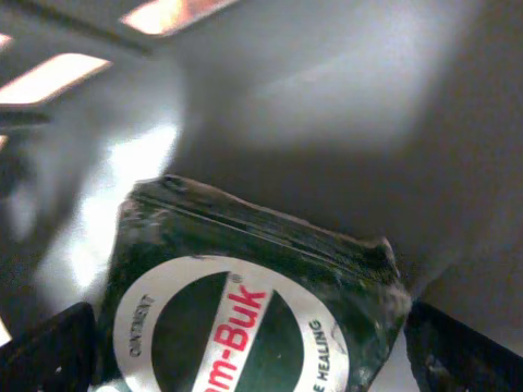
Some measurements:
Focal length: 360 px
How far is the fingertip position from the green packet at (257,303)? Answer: 17 millimetres
